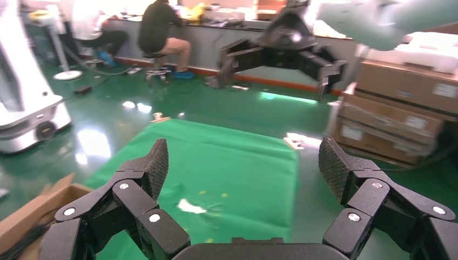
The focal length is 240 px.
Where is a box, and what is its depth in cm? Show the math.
Pixel: (414, 89)
Edges: (405, 109), (414, 66)
Apparent size = √((414 − 405)² + (109 − 66)²) = 44 px
Real size ≈ 30.4 cm
Distance = focal length × real size / apparent size = 240 × 30.4 / 44 = 165.8 cm
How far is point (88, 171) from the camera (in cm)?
195.9
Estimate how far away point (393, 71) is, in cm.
165.2
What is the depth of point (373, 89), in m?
1.766
